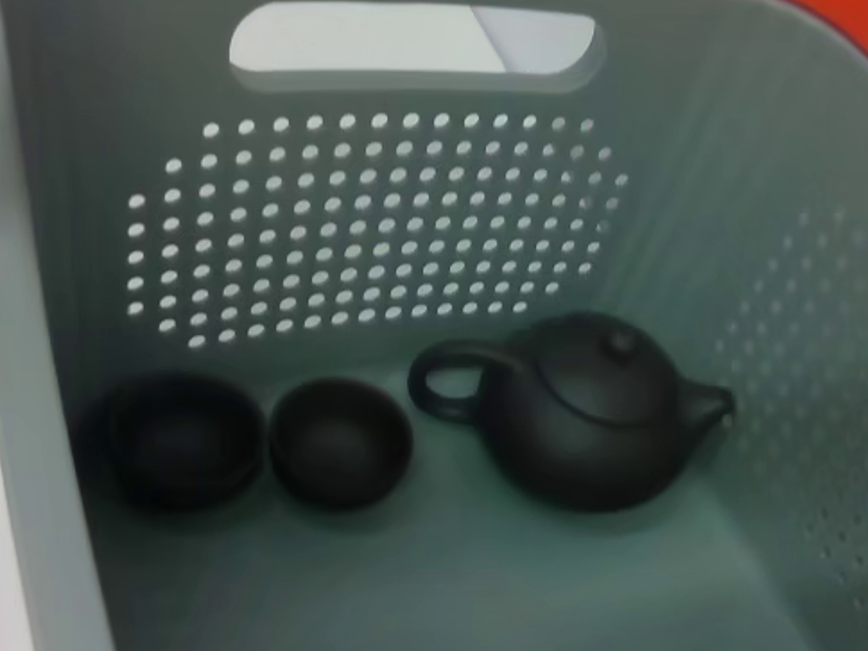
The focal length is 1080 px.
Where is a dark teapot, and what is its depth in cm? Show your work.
Location: (587, 415)
Edges: (484, 342), (676, 474)
Apparent span = sqrt((676 - 484)^2 + (474 - 342)^2) = 233 px
Actual span: about 8.4 cm
Distance from the camera = focal length * actual span / apparent span = 1080 * 8.4 / 233 = 38.9 cm
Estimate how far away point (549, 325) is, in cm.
39.5
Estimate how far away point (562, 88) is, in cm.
33.9
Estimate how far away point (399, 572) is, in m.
0.361
